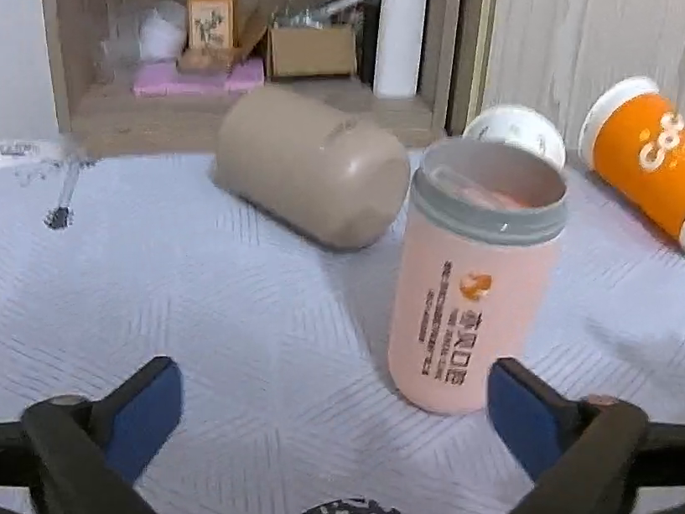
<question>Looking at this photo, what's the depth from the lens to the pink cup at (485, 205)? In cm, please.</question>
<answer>21.0 cm.</answer>
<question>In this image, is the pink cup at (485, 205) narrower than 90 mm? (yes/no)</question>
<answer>Yes.</answer>
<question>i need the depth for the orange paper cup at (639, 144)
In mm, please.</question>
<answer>416 mm.</answer>
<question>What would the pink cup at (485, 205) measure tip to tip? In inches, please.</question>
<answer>4.6 in.</answer>
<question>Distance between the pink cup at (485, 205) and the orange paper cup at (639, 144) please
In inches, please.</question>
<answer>10.7 in.</answer>
